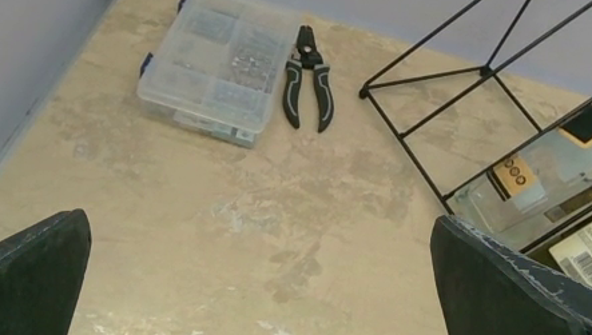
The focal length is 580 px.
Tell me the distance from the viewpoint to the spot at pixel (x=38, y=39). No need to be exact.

59 cm.

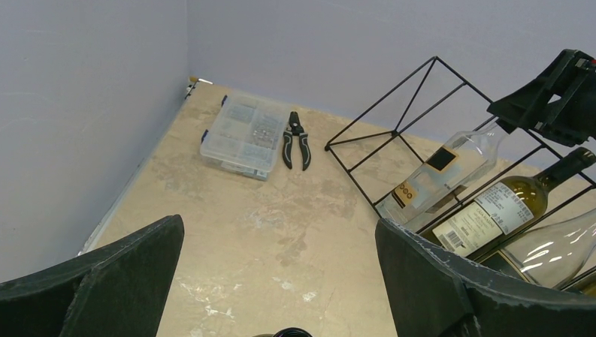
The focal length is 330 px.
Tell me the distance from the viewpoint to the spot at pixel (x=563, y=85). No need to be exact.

38 cm.

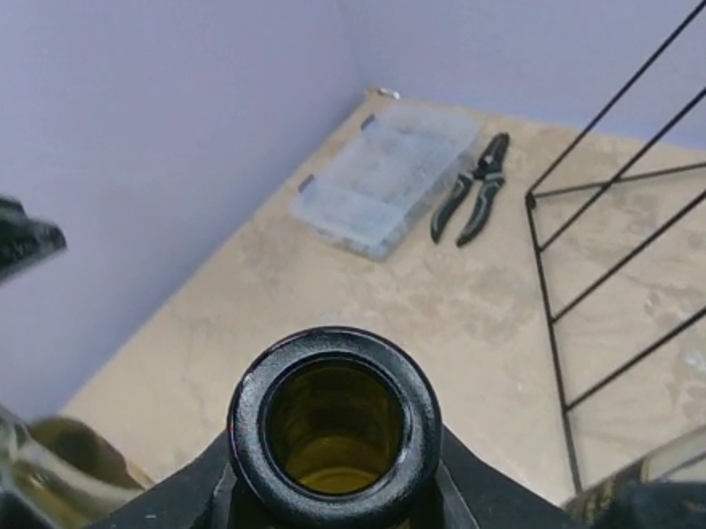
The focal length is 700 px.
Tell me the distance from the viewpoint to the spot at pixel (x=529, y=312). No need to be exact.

64 cm.

